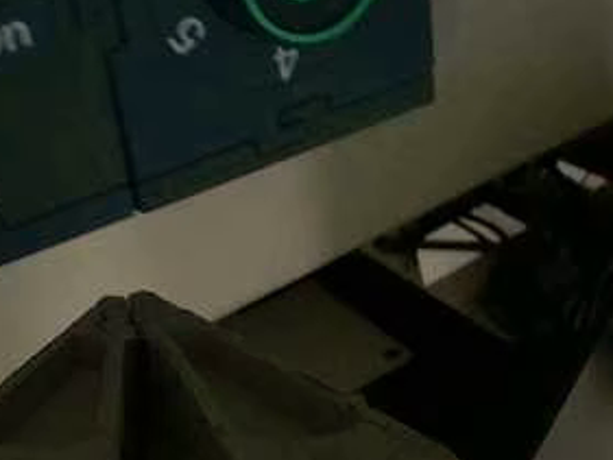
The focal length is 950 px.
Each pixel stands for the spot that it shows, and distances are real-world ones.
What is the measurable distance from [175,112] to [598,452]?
0.711 ft

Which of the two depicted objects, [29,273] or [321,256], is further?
[321,256]

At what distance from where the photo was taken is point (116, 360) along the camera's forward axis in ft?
0.36

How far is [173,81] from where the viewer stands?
0.808 ft

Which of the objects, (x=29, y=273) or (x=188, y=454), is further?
(x=29, y=273)

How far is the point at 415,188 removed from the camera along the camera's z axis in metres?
0.43

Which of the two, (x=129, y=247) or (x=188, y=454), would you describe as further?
(x=129, y=247)

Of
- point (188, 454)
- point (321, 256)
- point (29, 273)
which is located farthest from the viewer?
point (321, 256)

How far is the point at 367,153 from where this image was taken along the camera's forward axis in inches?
15.95

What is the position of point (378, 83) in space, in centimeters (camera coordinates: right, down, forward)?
(2.0, -4.3, 28.5)

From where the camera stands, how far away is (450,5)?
0.951 ft

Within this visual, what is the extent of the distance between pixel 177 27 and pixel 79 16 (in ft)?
0.09

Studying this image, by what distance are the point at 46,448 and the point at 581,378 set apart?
0.30 metres

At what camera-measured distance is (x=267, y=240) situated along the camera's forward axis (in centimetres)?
39.2

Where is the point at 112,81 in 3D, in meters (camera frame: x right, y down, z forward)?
(-0.049, -0.038, 0.237)

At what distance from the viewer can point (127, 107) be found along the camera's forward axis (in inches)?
9.51

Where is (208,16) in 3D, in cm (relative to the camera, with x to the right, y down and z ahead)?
(-2.5, -5.6, 24.6)

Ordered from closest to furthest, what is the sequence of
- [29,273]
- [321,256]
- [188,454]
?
[188,454]
[29,273]
[321,256]

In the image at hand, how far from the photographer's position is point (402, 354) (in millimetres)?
586

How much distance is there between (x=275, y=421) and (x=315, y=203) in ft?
1.00

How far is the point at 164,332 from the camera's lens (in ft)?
0.40

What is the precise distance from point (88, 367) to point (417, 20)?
0.659 ft

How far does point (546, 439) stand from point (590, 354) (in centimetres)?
3.3
